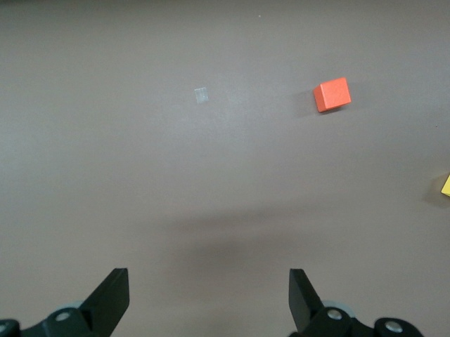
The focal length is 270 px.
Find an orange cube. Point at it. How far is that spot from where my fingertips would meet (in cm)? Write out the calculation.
Where the fingertips would meet: pixel (210, 274), depth ≈ 16.4 cm
Orange cube: pixel (332, 94), depth ≈ 51.1 cm
Forward = object depth - fingertip depth = 51.1 - 16.4 = 34.7 cm
Right of the fingertips ≈ 20.8 cm
Down from the fingertips ≈ -20.8 cm
Straight-line distance = sqrt(forward^2 + right^2 + down^2) = sqrt(34.7^2 + 20.8^2 + (-20.8)^2) = 45.5 cm
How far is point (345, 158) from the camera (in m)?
0.565
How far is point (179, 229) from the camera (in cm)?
58.2
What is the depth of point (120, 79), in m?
0.560
